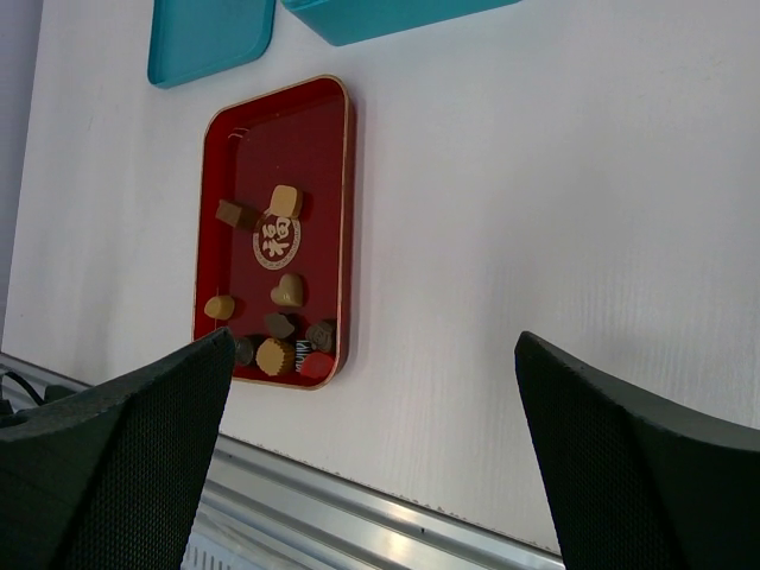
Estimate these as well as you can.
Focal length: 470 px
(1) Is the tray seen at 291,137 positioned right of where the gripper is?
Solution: No.
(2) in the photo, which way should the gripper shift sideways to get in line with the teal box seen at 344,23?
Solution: Left.
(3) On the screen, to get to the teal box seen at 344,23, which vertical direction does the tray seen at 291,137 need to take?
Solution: Up.
